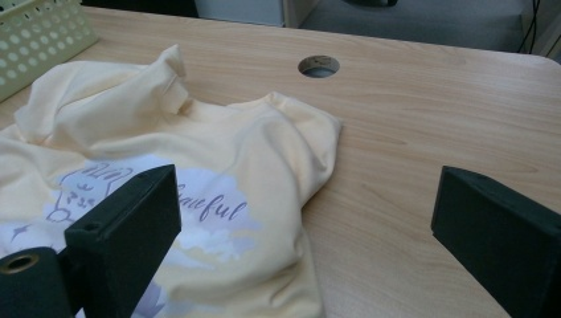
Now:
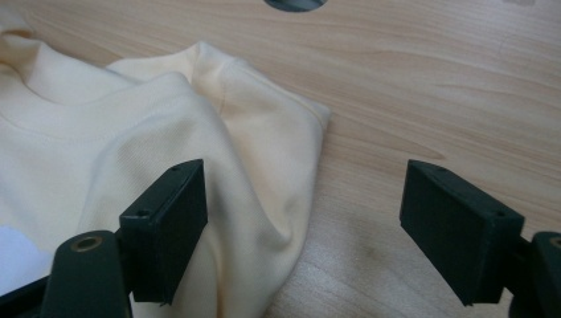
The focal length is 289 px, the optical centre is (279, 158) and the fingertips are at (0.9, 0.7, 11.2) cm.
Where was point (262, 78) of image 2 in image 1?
[306, 105]
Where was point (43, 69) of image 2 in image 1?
[196, 110]
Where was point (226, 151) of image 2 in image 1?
[295, 133]
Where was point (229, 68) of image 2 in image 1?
[289, 101]
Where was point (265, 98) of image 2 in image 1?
[309, 113]
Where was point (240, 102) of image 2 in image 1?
[296, 117]
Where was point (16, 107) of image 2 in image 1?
[186, 126]
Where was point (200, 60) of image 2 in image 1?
[274, 99]
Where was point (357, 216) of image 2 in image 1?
[358, 171]
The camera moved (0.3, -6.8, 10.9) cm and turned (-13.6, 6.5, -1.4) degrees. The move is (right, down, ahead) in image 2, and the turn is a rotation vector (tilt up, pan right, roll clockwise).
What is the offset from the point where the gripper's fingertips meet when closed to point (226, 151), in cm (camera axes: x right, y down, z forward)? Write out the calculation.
Same point in image 1: (295, 133)
Lens distortion: small
Without the rotation = (295, 133) rotated by (13.6, -6.5, 1.4) degrees = (264, 61)
Shift in y = 61 - 151 = -90 px
Pixels from centre = 61 - 158 = -97 px
Depth = (focal length · move down - pixels from centre · move ahead) / shift = (289 · (-6.8) - (-97) · 10.9) / (-90) = (-1965.2 - (-1057.3)) / (-90) = -907.9 / (-90) = 10.1 cm
Right of the camera = (x - centre x) · depth / focal length = (226 - 279) · 10.1 / 289 = -1.9 cm
Down from the camera = (y - centre y) · depth / focal length = (151 - 158) · 10.1 / 289 = -0.2 cm
Offset = (right, down, depth) - fingertips = (-1.9, -0.2, 10.1) - (0.9, 0.7, 11.2) = (-2.8, -0.9, -1.1) cm
Between the fingers? maybe
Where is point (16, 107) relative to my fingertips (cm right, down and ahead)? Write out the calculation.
Same point in image 1: (186, 126)
Lens distortion: small
Without the rotation = (186, 126) rotated by (13.6, -6.5, 1.4) degrees = (143, 47)
Shift in x = 143 - 16 = 127 px
Pixels from centre = 143 - 279 = -136 px
Depth = (focal length · move right - pixels from centre · move ahead) / shift = (289 · 0.3 - (-136) · 10.9) / 127 = (86.7 - (-1482.4)) / 127 = 1569.1 / 127 = 12.4 cm
Right of the camera = (x - centre x) · depth / focal length = (16 - 279) · 12.4 / 289 = -11.3 cm
Down from the camera = (y - centre y) · depth / focal length = (107 - 158) · 12.4 / 289 = -2.2 cm
Offset = (right, down, depth) - fingertips = (-11.3, -2.2, 12.4) - (0.9, 0.7, 11.2) = (-12.2, -2.9, 1.2) cm
Between the fingers? no
